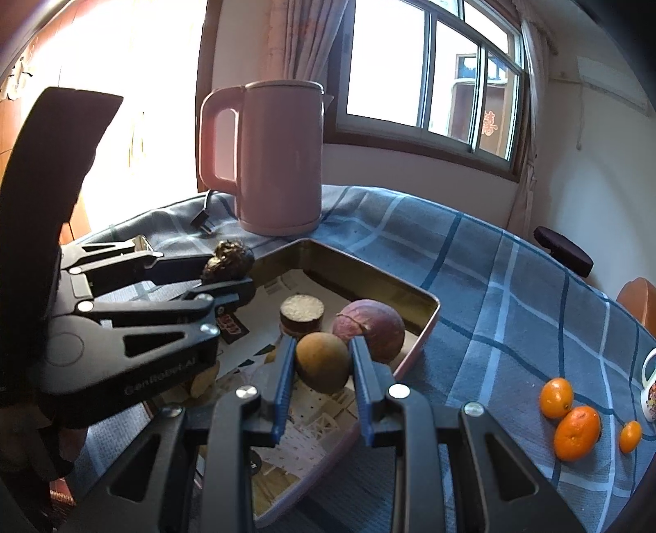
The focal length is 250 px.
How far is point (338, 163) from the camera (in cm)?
108.4
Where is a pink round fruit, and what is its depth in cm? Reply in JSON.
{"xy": [370, 319], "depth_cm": 15.8}
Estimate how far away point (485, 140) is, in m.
1.425
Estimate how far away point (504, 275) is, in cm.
28.0
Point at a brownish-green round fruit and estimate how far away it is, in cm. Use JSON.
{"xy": [322, 354], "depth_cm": 10.3}
